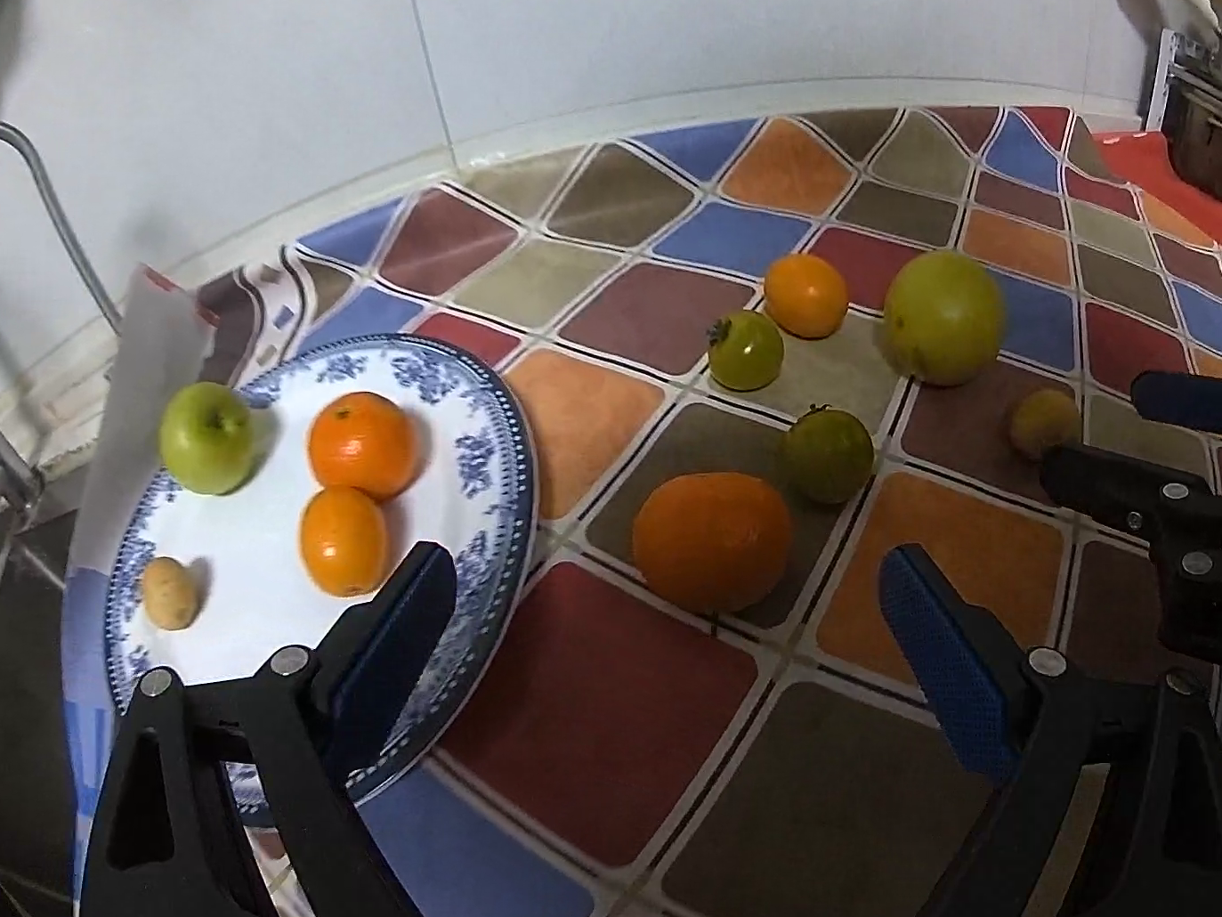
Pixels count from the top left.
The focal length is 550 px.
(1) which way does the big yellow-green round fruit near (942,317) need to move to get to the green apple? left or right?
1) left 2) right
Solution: 1
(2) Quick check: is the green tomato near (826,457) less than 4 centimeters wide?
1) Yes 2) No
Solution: 1
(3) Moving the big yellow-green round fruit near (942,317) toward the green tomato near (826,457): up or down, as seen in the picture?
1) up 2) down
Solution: 2
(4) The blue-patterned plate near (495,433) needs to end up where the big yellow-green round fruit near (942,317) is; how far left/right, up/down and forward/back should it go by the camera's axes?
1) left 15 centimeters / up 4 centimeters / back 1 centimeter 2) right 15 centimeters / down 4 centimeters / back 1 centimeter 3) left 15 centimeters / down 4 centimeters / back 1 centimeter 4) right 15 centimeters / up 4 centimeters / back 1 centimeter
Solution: 4
